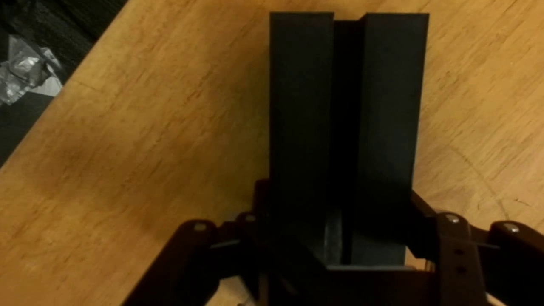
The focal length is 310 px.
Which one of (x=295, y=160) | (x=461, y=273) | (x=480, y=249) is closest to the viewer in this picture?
(x=461, y=273)

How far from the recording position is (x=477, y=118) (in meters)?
0.169

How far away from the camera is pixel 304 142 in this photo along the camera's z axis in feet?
0.449

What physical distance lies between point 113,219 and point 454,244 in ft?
0.519

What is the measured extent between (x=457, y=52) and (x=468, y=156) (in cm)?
5.7

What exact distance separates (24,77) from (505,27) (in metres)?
0.303

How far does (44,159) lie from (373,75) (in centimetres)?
16.2

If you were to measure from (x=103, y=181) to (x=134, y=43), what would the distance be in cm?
7.2

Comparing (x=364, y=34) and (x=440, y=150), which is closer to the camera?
(x=364, y=34)

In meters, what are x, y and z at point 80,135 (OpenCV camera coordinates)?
(-0.096, -0.009, 0.155)

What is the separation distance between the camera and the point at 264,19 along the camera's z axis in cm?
15.2

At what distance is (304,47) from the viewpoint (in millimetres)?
126

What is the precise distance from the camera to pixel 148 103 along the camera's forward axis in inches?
6.10

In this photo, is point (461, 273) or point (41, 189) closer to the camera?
point (461, 273)

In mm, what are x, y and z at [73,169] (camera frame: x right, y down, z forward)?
(-102, 8, 159)

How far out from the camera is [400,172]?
5.51 inches

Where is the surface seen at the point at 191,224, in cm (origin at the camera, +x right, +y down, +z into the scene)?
(-3.0, 2.5, 11.3)

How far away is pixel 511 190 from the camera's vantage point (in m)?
0.180

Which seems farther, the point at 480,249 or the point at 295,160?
the point at 295,160

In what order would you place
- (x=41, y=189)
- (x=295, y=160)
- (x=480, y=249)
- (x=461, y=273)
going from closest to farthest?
(x=461, y=273) → (x=480, y=249) → (x=295, y=160) → (x=41, y=189)

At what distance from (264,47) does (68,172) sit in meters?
0.118

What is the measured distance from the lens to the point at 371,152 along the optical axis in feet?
0.454

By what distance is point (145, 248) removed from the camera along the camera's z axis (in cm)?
17.2
